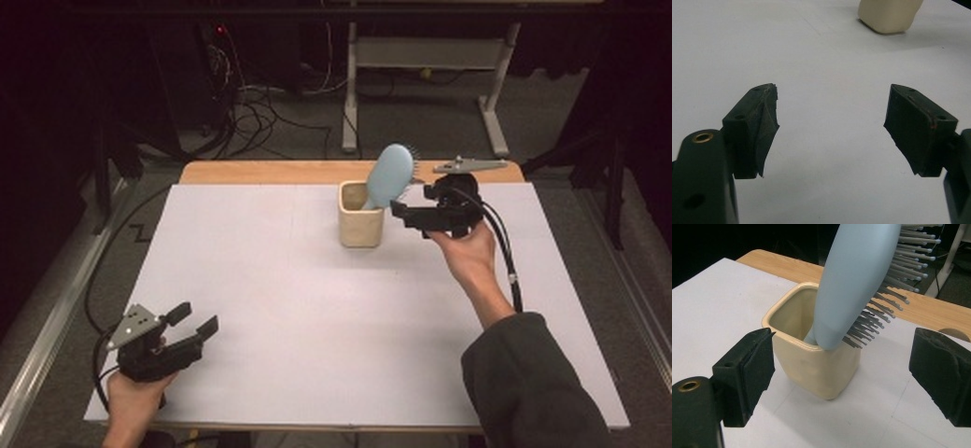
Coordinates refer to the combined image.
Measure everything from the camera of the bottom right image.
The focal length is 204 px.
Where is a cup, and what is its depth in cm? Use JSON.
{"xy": [815, 359], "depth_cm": 17.6}
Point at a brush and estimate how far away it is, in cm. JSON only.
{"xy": [857, 280], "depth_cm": 9.5}
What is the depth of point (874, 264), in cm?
8.7
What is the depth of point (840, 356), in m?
0.187
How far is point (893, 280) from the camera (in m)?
0.102
